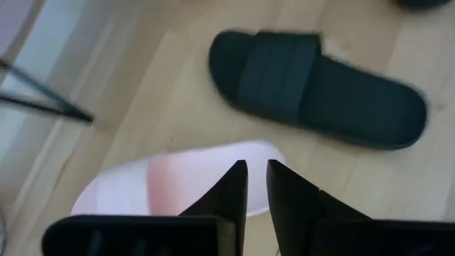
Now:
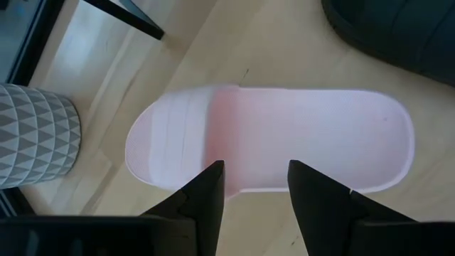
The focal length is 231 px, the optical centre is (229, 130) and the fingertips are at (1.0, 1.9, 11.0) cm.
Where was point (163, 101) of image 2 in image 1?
[105, 177]
